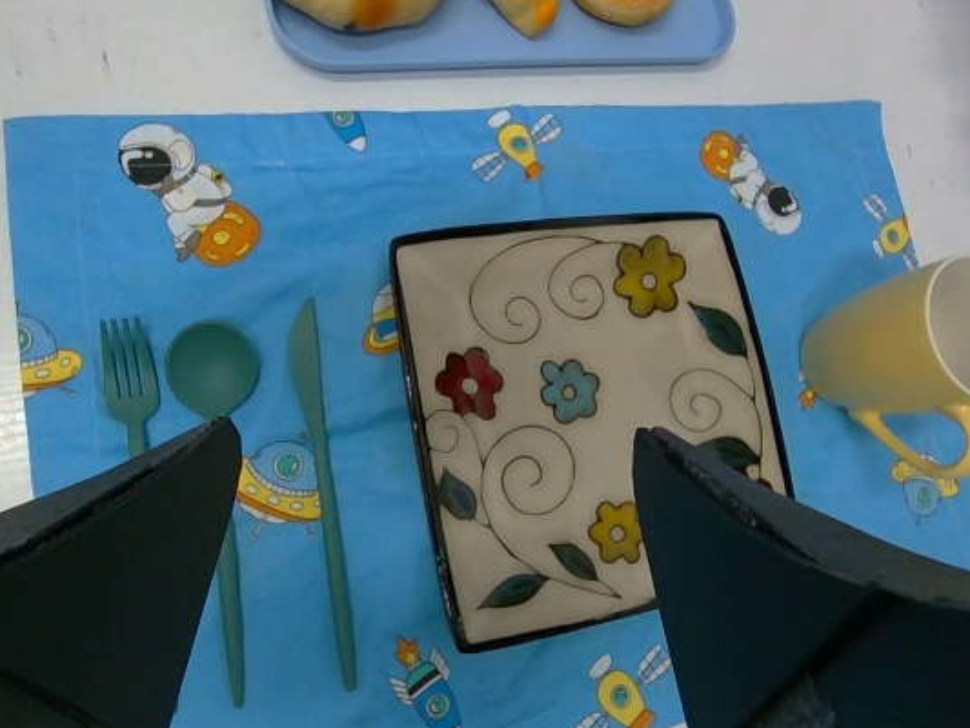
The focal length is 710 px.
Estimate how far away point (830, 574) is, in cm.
7.3
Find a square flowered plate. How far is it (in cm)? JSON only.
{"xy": [555, 337], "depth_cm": 39.0}
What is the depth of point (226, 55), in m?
0.378
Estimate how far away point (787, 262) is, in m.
0.460
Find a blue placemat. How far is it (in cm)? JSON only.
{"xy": [304, 197], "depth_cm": 37.3}
